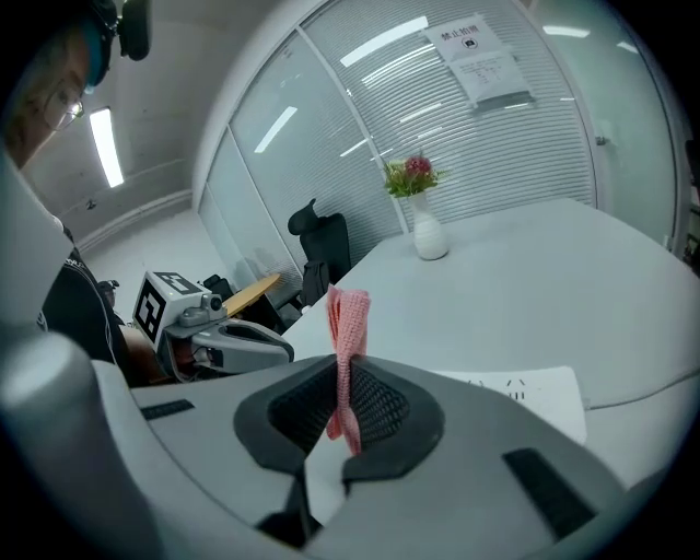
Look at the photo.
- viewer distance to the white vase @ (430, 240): 44.7cm.
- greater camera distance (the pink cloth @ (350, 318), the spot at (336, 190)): The spot at (336, 190).
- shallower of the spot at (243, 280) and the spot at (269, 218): The spot at (269, 218).
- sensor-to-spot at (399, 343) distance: 26.6cm.
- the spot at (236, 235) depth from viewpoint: 204.0cm.
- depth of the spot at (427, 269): 44.9cm.
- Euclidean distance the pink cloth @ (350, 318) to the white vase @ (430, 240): 43.9cm.
